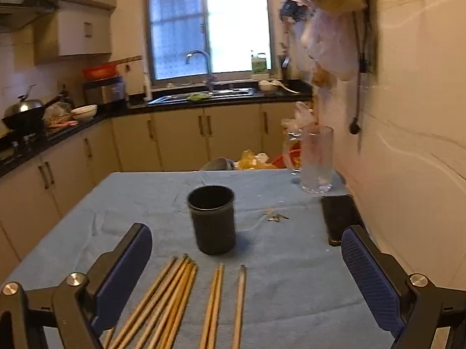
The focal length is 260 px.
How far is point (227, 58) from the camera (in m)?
2.155
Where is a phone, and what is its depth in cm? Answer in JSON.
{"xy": [339, 218], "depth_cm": 48.5}
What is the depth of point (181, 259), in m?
0.409
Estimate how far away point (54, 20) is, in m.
1.252
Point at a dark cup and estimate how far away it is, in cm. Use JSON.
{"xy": [212, 220], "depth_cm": 40.0}
